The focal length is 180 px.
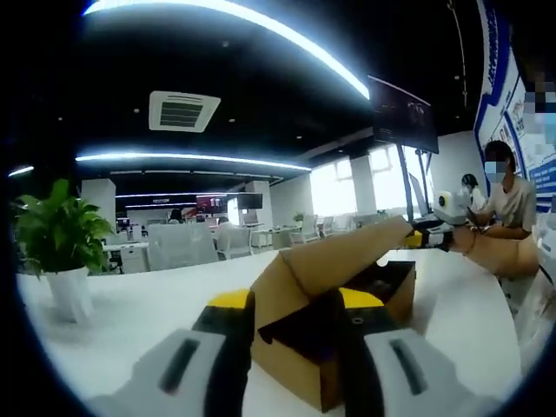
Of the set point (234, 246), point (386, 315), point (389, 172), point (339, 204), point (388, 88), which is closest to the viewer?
point (386, 315)

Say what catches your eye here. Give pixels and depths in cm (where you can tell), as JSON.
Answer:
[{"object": "white table", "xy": [148, 305], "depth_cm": 34.4}, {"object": "potted plant", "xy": [56, 238]}, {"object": "brown cardboard shoe box", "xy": [403, 301], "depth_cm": 23.4}, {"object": "seated person", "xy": [512, 195]}]

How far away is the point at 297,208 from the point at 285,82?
4.124 metres

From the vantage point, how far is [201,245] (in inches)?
43.03

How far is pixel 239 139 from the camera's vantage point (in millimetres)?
3445

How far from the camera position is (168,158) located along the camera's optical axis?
350.1 cm

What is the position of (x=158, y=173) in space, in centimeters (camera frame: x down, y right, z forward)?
(-107.1, -369.2, 406.5)

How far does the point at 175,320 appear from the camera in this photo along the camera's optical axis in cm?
30.0

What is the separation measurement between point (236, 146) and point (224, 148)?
0.944ft

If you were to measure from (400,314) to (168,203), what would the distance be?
20.919ft

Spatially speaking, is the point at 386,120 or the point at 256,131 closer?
the point at 386,120

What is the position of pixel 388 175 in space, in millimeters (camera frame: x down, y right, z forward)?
(-931, 2484, 4131)

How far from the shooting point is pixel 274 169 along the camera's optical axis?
551.7cm

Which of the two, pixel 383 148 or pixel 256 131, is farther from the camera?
pixel 383 148

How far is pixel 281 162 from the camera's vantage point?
200.93 inches

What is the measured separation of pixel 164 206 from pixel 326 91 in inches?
222.89

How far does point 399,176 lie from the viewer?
3.947 m

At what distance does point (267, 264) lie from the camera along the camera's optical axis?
0.842 m
